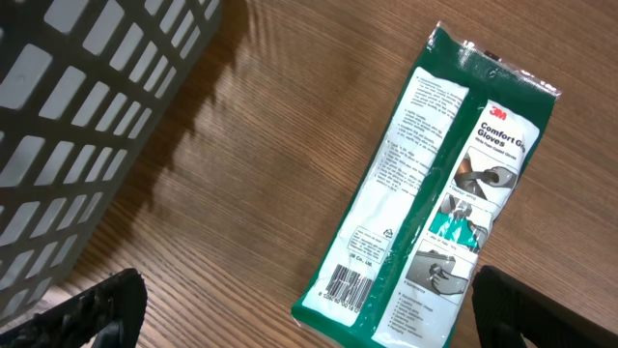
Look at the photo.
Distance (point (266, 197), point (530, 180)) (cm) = 25.1
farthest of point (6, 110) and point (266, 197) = point (266, 197)
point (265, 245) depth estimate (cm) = 28.4
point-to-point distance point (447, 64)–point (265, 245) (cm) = 23.7
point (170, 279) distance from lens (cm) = 27.9
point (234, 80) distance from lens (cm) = 29.2
